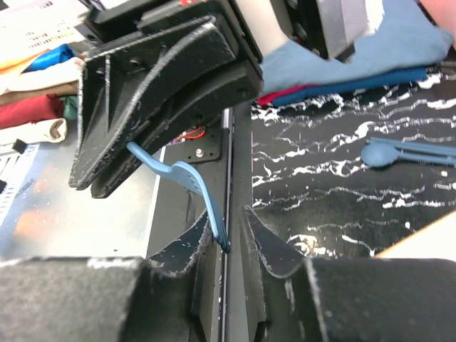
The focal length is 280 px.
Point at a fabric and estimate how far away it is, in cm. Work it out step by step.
Position in the image: (45, 107)
Opposite edges: (28, 98), (33, 122)
Span in pixels = √((33 − 28)² + (122 − 98)²) = 25 px
Actual span ≈ 5.2 cm
Depth = focal length × actual span / span in pixels = 280 × 5.2 / 25 = 58.2 cm
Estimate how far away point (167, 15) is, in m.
0.132
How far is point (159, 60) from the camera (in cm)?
13.9
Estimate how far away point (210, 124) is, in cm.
51.6
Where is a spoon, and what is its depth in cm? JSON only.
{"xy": [377, 154], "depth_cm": 39.1}
